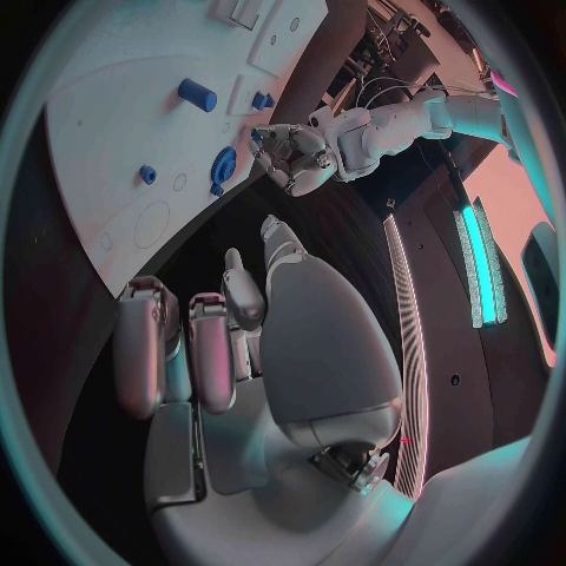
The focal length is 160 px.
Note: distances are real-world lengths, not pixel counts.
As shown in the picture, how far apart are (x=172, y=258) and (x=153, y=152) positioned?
214mm

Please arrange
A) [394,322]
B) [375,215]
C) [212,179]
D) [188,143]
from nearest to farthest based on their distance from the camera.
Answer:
1. [188,143]
2. [212,179]
3. [394,322]
4. [375,215]

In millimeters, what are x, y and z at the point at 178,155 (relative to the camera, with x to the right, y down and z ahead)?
(-123, -124, 147)

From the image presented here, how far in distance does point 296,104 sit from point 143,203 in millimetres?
443

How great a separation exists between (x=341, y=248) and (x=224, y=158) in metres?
1.224

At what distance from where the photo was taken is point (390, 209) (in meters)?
2.745

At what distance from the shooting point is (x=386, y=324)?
4.379 ft

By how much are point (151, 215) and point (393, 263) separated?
9.570 ft

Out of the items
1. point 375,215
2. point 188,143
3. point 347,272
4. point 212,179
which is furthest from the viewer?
point 375,215

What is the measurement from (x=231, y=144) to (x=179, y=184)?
0.382 ft

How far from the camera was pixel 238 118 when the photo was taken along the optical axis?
0.203 meters

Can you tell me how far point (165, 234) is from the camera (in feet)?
0.704

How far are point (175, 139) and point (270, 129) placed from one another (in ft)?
0.537

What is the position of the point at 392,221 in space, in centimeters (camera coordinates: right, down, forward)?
(234.0, -102.3, 273.0)

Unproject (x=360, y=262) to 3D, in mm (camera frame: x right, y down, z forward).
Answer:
(785, -157, 1427)

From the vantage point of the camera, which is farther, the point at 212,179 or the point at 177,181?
the point at 212,179

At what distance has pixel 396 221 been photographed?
259.6cm

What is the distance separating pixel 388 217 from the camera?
2844mm

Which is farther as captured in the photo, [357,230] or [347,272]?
[357,230]

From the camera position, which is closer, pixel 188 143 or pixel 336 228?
pixel 188 143

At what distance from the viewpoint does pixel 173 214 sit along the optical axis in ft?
0.683

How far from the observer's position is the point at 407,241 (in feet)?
7.195

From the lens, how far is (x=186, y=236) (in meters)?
0.310
